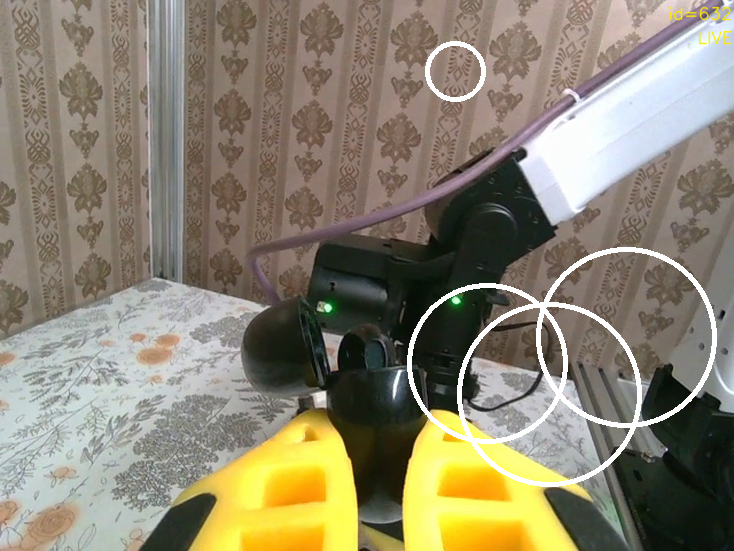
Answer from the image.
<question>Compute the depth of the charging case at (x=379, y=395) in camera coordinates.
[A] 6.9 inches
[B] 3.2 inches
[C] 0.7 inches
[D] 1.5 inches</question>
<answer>B</answer>
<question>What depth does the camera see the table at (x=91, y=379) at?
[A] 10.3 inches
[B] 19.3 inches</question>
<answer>B</answer>
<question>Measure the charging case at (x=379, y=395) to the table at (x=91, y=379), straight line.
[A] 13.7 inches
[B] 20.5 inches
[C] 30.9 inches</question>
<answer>B</answer>
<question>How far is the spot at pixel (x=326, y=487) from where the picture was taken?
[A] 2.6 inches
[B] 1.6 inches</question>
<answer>A</answer>
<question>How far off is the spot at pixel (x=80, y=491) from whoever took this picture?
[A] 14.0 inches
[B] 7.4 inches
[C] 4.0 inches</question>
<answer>A</answer>
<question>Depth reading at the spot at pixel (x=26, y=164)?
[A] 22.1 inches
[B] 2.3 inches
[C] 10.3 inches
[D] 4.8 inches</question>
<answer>A</answer>
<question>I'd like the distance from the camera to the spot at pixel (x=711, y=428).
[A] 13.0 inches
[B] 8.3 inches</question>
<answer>A</answer>
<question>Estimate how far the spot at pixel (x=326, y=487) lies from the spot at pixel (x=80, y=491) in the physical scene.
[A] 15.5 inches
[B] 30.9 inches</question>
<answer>A</answer>
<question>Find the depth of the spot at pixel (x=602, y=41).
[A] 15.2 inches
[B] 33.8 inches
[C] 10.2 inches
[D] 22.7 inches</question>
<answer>D</answer>
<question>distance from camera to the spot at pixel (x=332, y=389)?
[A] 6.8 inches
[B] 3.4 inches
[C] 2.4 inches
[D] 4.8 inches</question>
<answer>B</answer>
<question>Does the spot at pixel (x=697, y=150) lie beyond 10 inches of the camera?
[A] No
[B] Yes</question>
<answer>B</answer>
